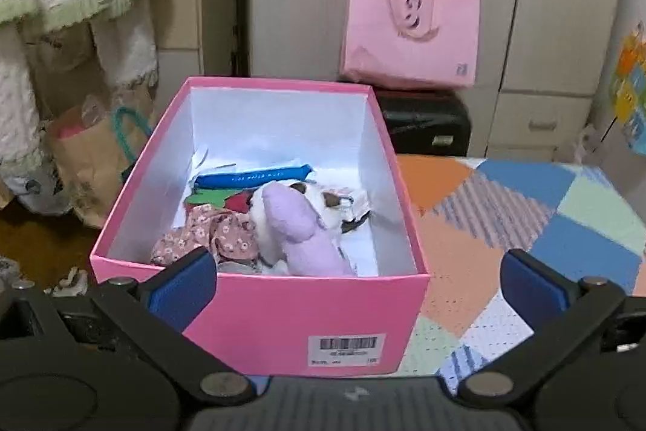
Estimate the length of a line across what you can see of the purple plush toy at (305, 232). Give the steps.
Real size ≈ 3.3 cm
Edges: (281, 248), (321, 222)
Size in pixels = √((321 - 281)² + (248 - 222)²) = 48 px
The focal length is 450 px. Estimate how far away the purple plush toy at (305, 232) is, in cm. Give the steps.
Distance = focal length · real size / size in pixels = 450 · 3.3 / 48 = 30.9 cm
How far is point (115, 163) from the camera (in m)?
1.024
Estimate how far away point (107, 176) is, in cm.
101.6
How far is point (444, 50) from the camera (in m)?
1.031
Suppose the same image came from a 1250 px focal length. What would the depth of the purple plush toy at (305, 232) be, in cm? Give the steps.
Distance = focal length · real size / size in pixels = 1250 · 3.3 / 48 = 85.9 cm
